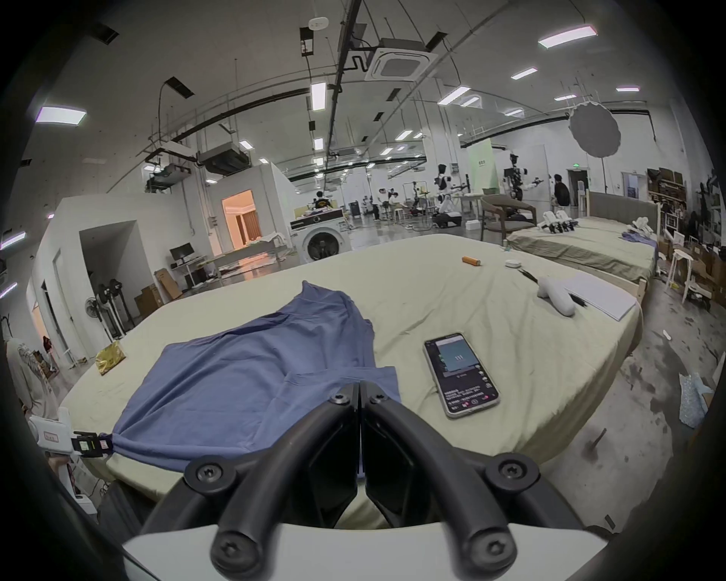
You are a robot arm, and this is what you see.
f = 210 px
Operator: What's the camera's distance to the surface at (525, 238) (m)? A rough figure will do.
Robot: That's 1.3m.
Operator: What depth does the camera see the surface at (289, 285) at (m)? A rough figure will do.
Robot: It's roughly 0.8m from the lens.
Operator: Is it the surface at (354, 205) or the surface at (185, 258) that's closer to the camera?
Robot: Looks like the surface at (185, 258).
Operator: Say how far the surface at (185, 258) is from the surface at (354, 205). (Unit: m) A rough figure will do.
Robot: Straight line: 6.2m.
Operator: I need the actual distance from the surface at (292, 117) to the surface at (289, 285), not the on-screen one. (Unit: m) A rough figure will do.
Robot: Around 9.2m, point to point.
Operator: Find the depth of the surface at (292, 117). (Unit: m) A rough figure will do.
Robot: Close to 6.4m.
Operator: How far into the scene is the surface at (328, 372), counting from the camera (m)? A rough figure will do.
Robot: It's about 0.3m away.
